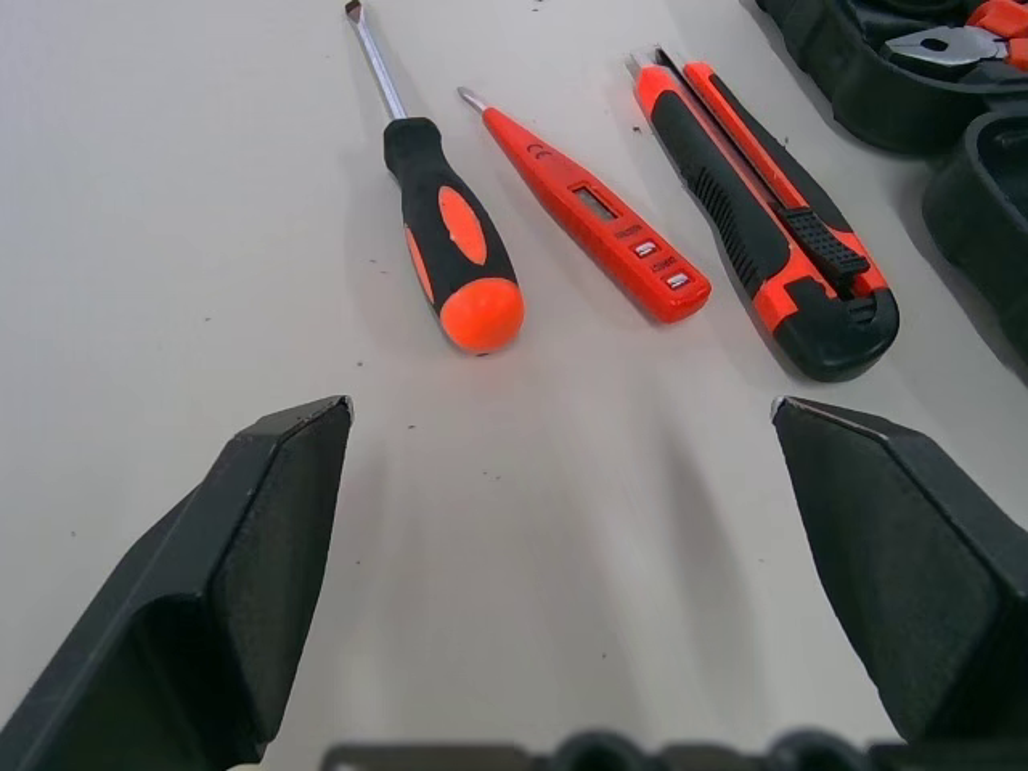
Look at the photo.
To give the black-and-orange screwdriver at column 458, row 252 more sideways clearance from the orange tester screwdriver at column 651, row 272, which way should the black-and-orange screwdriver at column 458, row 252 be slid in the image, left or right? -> left
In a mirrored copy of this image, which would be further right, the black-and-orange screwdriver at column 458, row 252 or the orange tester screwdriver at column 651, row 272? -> the black-and-orange screwdriver
